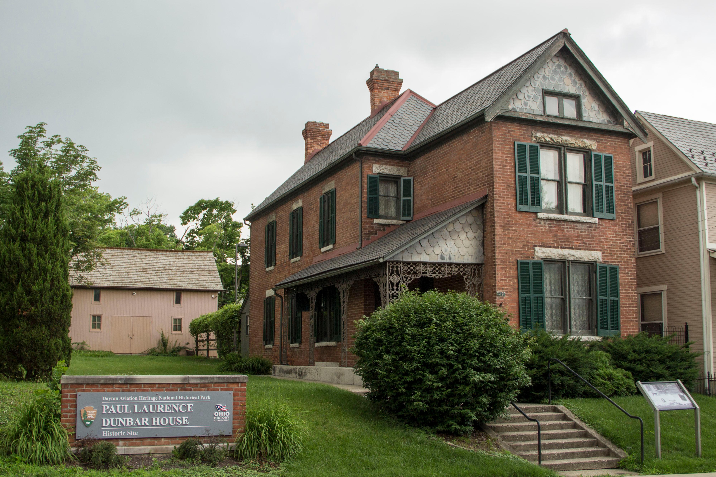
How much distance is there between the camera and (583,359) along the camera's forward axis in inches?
587

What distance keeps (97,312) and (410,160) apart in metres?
26.7

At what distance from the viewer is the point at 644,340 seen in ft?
54.9

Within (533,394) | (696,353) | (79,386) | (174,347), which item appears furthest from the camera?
(174,347)

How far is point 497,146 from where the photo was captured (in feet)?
56.6

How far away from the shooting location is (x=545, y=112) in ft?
59.3

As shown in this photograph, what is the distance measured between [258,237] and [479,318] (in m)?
19.5

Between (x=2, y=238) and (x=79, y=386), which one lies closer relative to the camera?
(x=79, y=386)

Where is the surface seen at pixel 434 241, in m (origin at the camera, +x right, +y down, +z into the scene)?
(1.80, 0.07, 16.60)

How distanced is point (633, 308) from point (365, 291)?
702 centimetres

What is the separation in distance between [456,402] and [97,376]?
5776 mm

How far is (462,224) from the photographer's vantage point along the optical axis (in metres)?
17.1

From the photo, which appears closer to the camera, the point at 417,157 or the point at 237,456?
the point at 237,456

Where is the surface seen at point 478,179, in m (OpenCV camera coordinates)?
(2.99, -1.46, 17.68)

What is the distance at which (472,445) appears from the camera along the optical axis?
11.7m

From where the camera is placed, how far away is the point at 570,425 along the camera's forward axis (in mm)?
13179

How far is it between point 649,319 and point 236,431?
50.4 feet

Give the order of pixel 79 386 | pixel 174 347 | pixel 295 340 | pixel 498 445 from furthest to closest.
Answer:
pixel 174 347 → pixel 295 340 → pixel 498 445 → pixel 79 386

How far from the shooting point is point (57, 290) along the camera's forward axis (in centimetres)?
1555

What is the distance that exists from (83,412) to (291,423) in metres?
2.85

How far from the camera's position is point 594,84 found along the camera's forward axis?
1861 cm

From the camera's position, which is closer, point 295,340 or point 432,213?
point 432,213

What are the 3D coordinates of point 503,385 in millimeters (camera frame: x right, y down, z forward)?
(2481, 2498, 12138)
